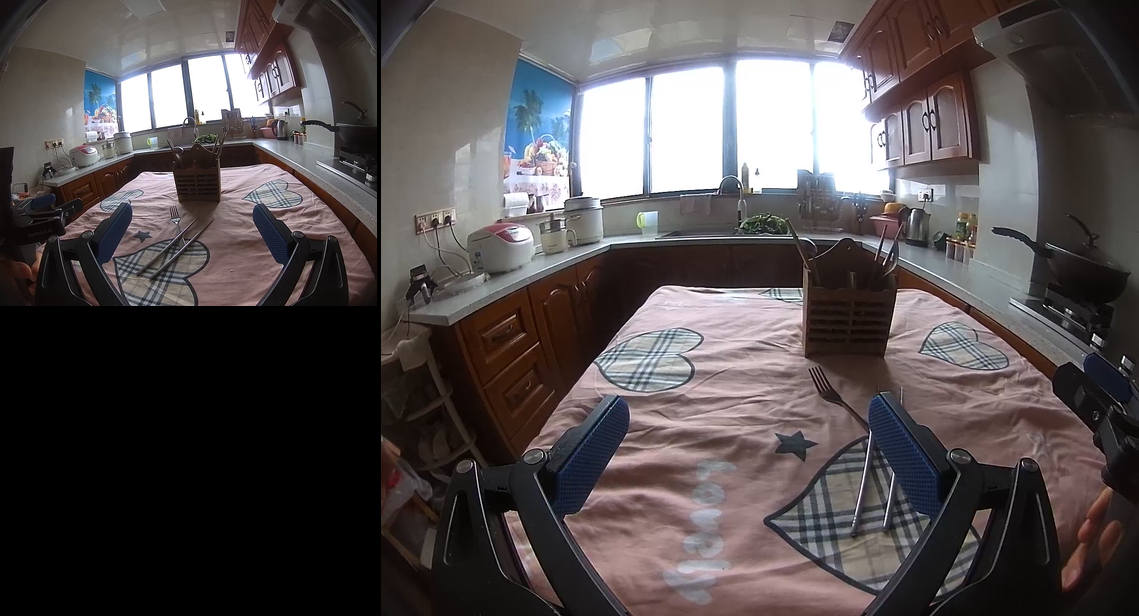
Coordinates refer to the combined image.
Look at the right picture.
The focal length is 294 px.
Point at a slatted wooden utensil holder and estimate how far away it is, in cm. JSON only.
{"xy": [849, 316], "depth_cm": 43.6}
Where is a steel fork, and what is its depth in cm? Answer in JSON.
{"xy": [834, 397], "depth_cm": 36.0}
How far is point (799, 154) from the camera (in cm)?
201.4
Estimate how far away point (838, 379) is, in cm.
39.9
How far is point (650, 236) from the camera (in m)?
1.772
